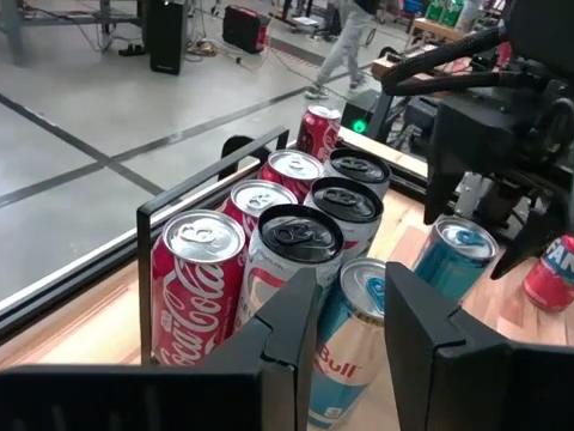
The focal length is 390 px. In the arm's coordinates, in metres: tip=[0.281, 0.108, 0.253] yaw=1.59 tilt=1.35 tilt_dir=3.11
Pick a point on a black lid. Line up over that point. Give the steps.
Black lid: pixel (301, 234)
Going straight down, the gripper lands: below the picture
Gap right in the picture ≈ 0.002 m
Gap up in the picture ≈ 0.110 m
Picture right, in the arm's axes = (cos(yaw), sin(yaw)) = (cos(1.59), sin(1.59)) = (-0.019, 1.000)
Picture up, in the arm's axes = (-sin(yaw), cos(yaw)) = (-1.000, -0.019)
Move = gap right · picture right + gap up · picture up = 0.002 · (-0.019, 1.000) + 0.110 · (-1.000, -0.019) = (-0.110, 0.000) m
New position = tip + move = (0.281, 0.108) + (-0.110, 0.000) = (0.171, 0.108) m
Distance to move = √((-0.110)² + 0.000²) = 0.110 m
Lined up to begin with (within 0.02 m)? 0.110 ≥ 0.02, so no
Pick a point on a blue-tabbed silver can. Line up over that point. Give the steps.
Blue-tabbed silver can: pixel (460, 250)
Going straight down, the gripper lands: below the picture
Gap right in the picture ≈ 0.132 m
Gap up in the picture ≈ 0.155 m
Picture right, in the arm's axes = (cos(yaw), sin(yaw)) = (cos(1.59), sin(1.59)) = (-0.019, 1.000)
Picture up, in the arm's axes = (-sin(yaw), cos(yaw)) = (-1.000, -0.019)
Move = gap right · picture right + gap up · picture up = 0.132 · (-0.019, 1.000) + 0.155 · (-1.000, -0.019) = (-0.158, 0.129) m
New position = tip + move = (0.281, 0.108) + (-0.158, 0.129) = (0.123, 0.237) m
Distance to move = √((-0.158)² + 0.129²) = 0.204 m
Lined up to begin with (within 0.02 m)? 0.204 ≥ 0.02, so no
